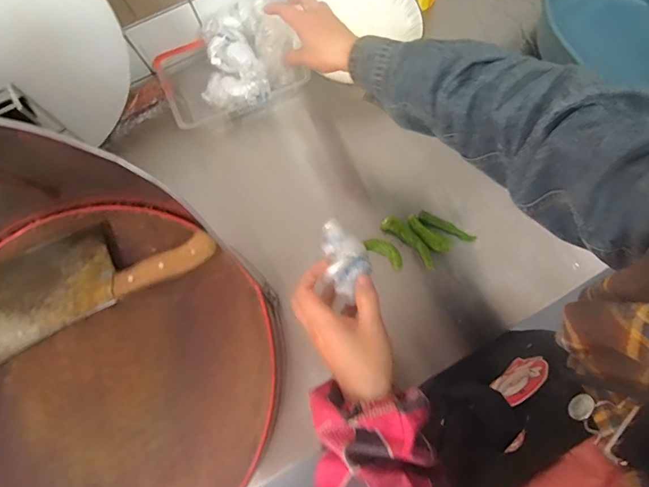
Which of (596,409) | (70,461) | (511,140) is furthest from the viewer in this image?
(70,461)

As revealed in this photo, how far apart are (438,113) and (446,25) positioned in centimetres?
43.3

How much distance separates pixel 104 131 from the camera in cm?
61.5

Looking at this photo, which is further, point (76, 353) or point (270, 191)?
point (270, 191)

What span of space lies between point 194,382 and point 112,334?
0.117 m

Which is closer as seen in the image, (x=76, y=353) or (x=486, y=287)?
(x=76, y=353)

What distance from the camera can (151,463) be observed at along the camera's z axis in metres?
0.528

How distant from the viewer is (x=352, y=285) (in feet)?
1.289

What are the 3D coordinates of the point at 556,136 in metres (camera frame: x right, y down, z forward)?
(0.162, -0.075, 0.286)

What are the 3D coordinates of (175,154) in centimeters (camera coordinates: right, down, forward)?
(-26.4, -16.2, 79.1)

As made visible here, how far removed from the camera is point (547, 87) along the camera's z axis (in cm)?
31.9

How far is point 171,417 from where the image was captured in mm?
537

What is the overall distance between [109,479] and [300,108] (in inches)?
25.71

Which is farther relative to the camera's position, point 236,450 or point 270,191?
point 270,191

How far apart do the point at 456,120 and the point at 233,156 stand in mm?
547

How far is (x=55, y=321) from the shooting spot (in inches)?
21.99

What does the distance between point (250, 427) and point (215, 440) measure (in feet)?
0.135

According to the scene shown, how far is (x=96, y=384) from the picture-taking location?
0.549 metres

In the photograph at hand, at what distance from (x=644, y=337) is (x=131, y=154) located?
75.3 centimetres

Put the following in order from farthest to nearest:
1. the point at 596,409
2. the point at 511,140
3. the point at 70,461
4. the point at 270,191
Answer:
the point at 270,191
the point at 70,461
the point at 511,140
the point at 596,409

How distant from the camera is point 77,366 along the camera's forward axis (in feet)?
1.823

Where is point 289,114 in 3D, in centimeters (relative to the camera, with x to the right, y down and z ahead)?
(-6.8, -25.7, 85.2)

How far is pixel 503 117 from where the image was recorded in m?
0.341
